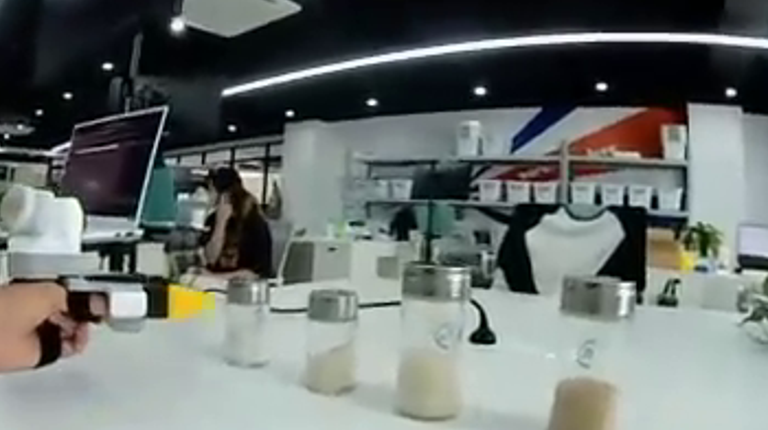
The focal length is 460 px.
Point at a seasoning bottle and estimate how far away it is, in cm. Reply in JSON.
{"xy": [433, 290], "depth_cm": 34.1}
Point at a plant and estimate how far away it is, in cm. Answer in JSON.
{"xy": [703, 235], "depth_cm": 247.9}
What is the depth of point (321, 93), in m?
5.958
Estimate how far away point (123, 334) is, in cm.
53.6
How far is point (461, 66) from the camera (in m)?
5.077
